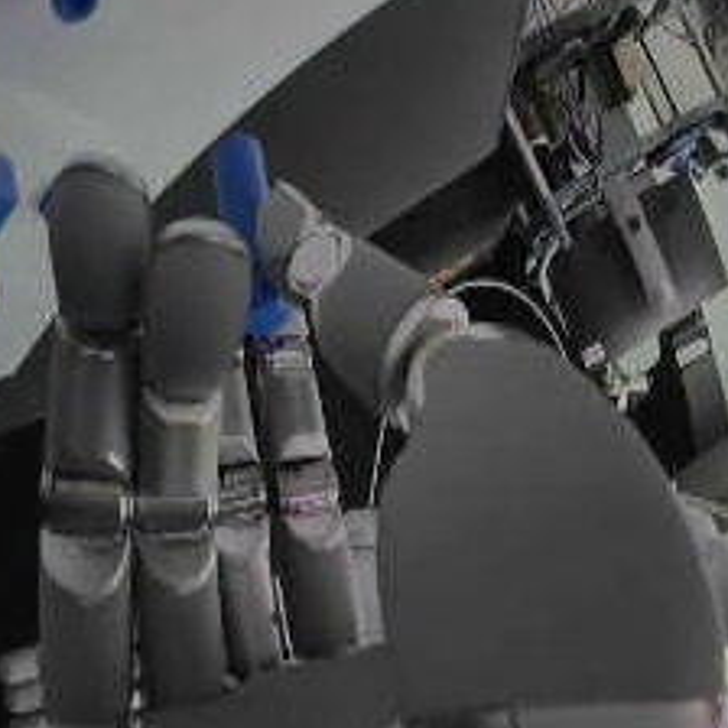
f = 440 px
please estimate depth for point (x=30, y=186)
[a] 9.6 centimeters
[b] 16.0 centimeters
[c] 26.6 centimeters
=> b
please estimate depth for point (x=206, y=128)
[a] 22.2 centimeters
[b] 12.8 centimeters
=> a
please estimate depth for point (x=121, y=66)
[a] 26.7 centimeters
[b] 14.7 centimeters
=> b
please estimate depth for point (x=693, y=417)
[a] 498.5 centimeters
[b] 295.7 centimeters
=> b
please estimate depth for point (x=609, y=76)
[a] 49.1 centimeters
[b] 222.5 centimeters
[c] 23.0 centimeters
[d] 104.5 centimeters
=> d
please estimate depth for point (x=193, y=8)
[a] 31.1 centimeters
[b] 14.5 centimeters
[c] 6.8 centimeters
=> b
